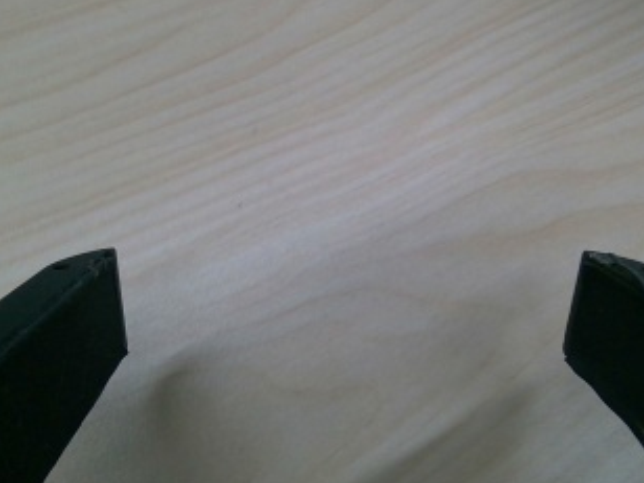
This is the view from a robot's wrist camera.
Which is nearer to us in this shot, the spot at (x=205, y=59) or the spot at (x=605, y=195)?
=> The spot at (x=605, y=195).
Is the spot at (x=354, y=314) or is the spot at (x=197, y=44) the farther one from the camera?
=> The spot at (x=197, y=44).
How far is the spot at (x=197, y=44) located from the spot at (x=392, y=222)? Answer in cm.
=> 9.8 centimetres.
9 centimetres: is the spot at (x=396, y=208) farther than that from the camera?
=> Yes.
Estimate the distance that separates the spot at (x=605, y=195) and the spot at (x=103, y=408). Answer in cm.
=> 14.5 centimetres.
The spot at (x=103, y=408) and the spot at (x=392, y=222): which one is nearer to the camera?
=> The spot at (x=103, y=408).
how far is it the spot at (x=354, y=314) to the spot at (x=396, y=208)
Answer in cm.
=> 3.4 centimetres.
